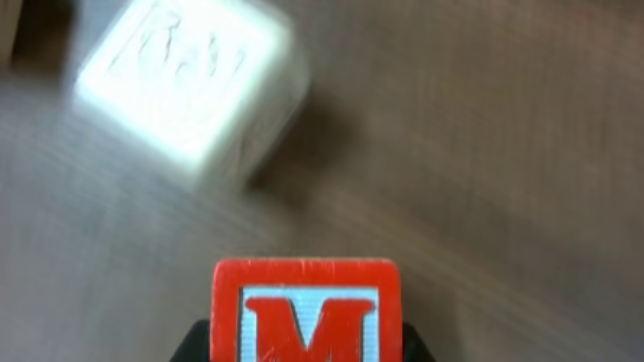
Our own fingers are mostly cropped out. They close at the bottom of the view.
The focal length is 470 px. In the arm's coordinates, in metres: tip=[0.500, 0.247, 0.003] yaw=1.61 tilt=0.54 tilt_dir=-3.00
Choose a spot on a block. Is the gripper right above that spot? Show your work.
Block: at (307, 313)
Spot straight below the gripper: (307, 346)
Offset right in the picture ≈ 0.001 m
Offset up in the picture ≈ 0.011 m
Picture right, in the arm's axes = (cos(yaw), sin(yaw)) = (cos(1.61), sin(1.61)) = (-0.039, 0.999)
Picture up, in the arm's axes = (-sin(yaw), cos(yaw)) = (-0.999, -0.039)
Move = offset right · picture right + offset up · picture up = 0.001 · (-0.039, 0.999) + 0.011 · (-0.999, -0.039) = (-0.011, 0.001) m
New position = tip + move = (0.500, 0.247) + (-0.011, 0.001) = (0.489, 0.248) m
Distance to move = √((-0.011)² + 0.001²) = 0.011 m
Lined up (within 0.02 m)? 0.011 < 0.02, so yes
